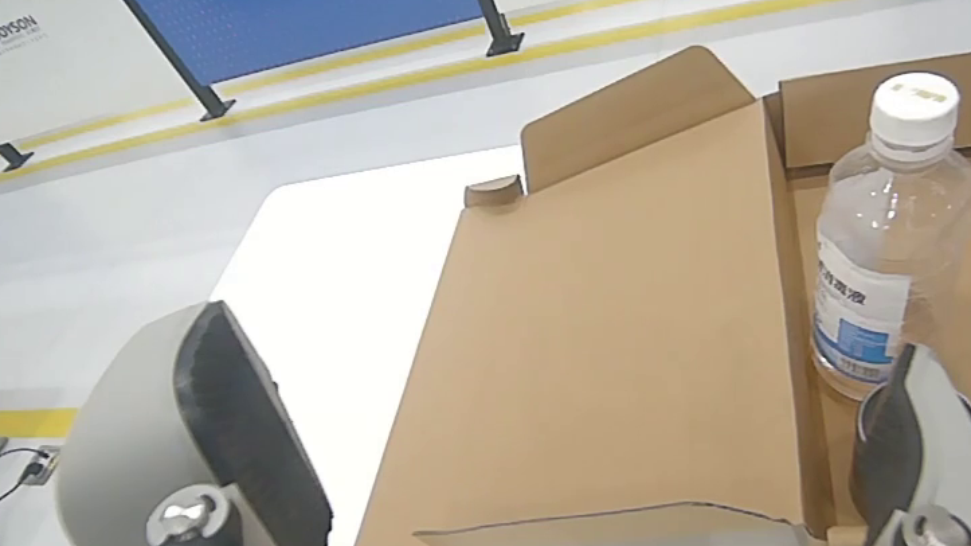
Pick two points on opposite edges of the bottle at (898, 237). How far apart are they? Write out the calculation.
True size ≈ 5.8 cm
Edges: (820, 217), (960, 254)
Size in the image = √((960 − 820)² + (254 − 217)²) = 145 px
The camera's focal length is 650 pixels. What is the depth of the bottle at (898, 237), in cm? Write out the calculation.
Depth = focal length × true size / size in the image = 650 × 5.8 / 145 = 26.0 cm
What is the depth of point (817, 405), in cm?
36.0
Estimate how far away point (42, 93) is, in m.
3.034
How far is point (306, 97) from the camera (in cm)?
264.9
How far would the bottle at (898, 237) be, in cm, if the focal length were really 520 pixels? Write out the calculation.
Depth = focal length × true size / size in the image = 520 × 5.8 / 145 = 20.8 cm
